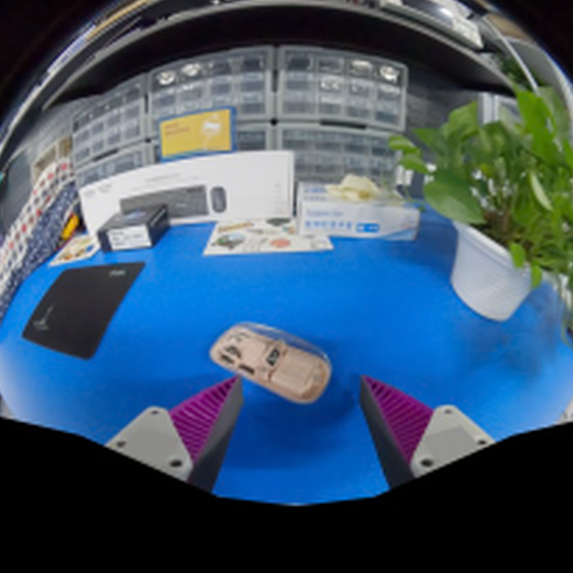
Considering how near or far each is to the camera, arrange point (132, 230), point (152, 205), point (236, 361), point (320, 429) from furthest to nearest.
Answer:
point (152, 205) > point (132, 230) > point (236, 361) > point (320, 429)

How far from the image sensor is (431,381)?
194 mm

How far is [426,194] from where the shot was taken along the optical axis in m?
0.221

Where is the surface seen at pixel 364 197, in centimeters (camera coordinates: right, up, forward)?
(13.7, 15.9, 39.8)

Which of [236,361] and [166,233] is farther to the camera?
[166,233]

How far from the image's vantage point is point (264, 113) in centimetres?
40.0

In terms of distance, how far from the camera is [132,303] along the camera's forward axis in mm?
289

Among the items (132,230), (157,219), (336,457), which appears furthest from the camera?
(157,219)

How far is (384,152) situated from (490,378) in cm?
48.6

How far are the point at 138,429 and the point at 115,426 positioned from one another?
0.140 meters

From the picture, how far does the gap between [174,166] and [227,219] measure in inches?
6.30

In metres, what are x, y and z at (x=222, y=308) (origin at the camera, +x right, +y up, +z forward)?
(-0.076, -0.026, 0.282)

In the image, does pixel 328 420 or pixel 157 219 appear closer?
pixel 328 420

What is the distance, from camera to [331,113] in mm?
403

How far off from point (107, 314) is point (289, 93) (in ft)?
1.643

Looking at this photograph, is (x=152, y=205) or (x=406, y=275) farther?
(x=152, y=205)

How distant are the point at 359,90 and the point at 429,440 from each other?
56.2 cm

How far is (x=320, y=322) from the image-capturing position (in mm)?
263

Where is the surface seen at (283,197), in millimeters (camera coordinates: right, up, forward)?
(-6, 174, 455)

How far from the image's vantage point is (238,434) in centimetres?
16.5

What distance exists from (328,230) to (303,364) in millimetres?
274

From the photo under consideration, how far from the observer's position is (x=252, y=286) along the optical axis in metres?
0.315

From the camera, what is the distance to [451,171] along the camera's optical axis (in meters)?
0.205
